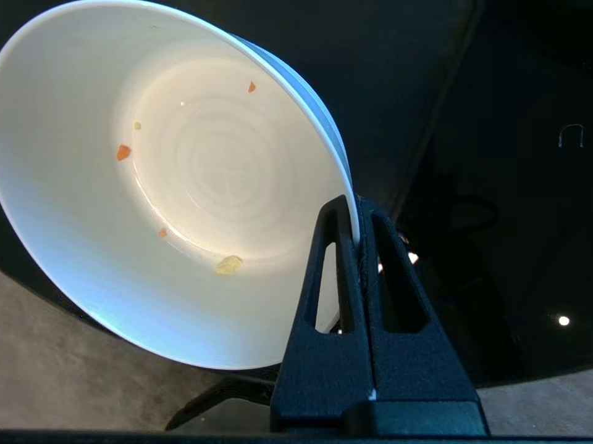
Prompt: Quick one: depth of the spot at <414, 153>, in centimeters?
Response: Estimated at 23.4 cm.

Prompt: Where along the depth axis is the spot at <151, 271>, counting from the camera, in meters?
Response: About 0.174 m.

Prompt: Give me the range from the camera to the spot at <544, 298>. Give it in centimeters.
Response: It's 22.4 cm away.

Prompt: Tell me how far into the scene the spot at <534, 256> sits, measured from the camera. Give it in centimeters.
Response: Roughly 22.2 cm from the viewpoint.

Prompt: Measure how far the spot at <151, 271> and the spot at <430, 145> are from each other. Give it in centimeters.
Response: Approximately 16.6 cm.

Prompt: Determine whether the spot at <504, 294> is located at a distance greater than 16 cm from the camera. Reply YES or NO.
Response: YES

